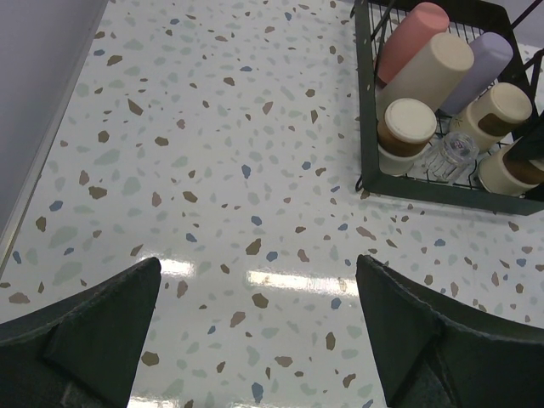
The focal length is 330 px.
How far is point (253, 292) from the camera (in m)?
0.405
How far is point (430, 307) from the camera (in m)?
0.086
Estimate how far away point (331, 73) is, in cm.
56.2
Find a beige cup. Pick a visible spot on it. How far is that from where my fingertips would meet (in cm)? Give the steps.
Where the fingertips would meet: at (259, 261), depth ~ 14.8 cm
Beige cup: at (427, 80), depth ~ 41.7 cm
Ahead = object depth - fingertip depth = 41.7 - 14.8 = 26.9 cm
Right of the fingertips ~ 19.9 cm
Down from the fingertips ~ -18.5 cm
Total distance = sqrt(ahead**2 + right**2 + down**2) = sqrt(26.9**2 + 19.9**2 + (-18.5)**2) = 38.2 cm
